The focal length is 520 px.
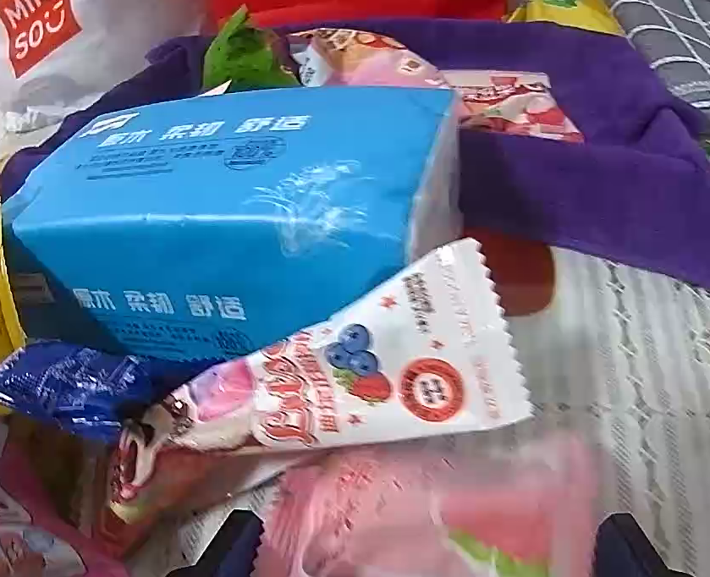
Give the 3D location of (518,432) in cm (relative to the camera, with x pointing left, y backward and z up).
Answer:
(-4.3, -12.9, -3.8)

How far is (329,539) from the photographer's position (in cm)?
10.1

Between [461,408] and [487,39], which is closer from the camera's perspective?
[461,408]

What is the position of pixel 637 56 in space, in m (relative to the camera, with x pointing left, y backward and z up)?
(-0.166, -0.269, 0.155)

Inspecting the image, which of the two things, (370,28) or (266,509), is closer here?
(266,509)

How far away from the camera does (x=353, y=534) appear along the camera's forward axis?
0.330 feet

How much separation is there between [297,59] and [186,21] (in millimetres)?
253

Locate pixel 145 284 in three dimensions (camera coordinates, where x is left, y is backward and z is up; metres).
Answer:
(0.059, -0.140, 0.003)

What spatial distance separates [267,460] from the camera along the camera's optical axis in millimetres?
119

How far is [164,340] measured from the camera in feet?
0.502

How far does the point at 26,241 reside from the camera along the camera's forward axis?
0.143m

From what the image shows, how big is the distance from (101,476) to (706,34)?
0.433 m

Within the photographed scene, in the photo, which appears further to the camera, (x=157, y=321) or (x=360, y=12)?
(x=360, y=12)

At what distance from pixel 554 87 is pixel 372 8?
153 mm

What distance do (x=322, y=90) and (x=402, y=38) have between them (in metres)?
0.216

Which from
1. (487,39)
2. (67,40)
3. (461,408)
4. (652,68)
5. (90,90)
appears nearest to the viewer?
(461,408)

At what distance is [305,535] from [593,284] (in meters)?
0.127

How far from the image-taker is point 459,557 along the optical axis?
9.5 centimetres

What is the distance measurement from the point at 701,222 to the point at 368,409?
0.141 m

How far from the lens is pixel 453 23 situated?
0.334 meters

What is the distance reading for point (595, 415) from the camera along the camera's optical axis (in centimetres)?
13.0

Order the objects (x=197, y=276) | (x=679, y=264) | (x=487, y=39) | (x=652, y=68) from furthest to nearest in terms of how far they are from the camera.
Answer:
(x=487, y=39) > (x=652, y=68) > (x=679, y=264) > (x=197, y=276)

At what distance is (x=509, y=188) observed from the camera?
0.183 meters
